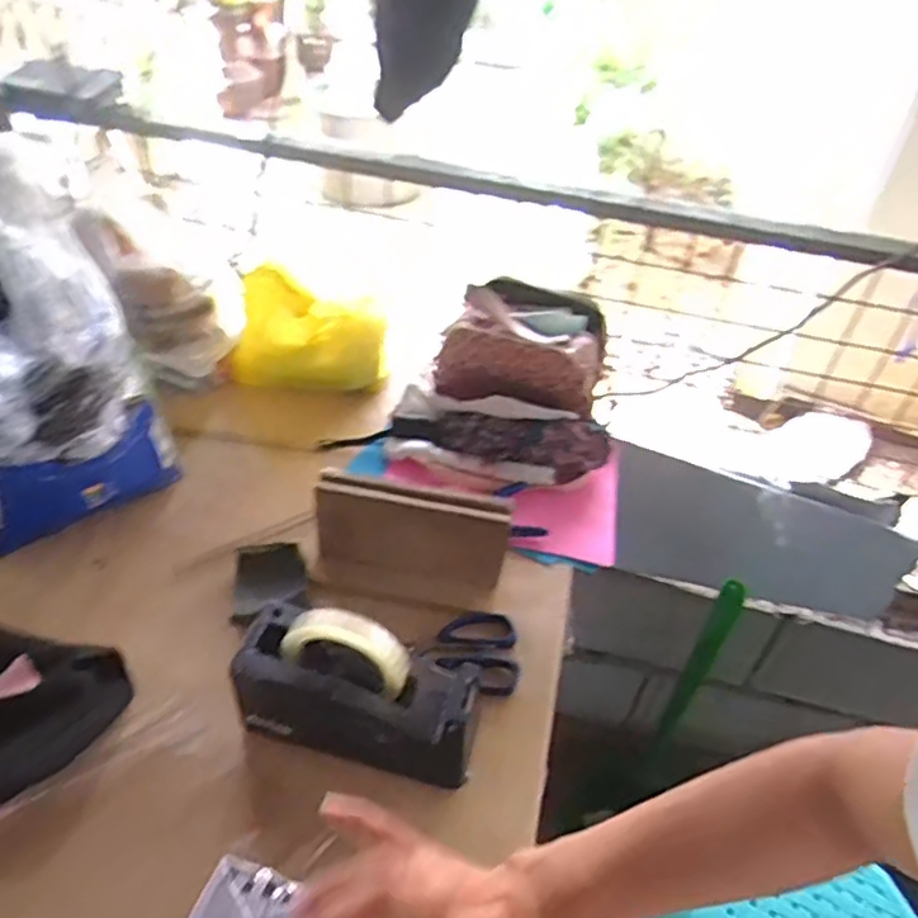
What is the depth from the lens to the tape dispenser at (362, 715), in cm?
60.1
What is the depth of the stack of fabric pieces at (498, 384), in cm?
90.9
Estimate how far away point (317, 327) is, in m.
0.889
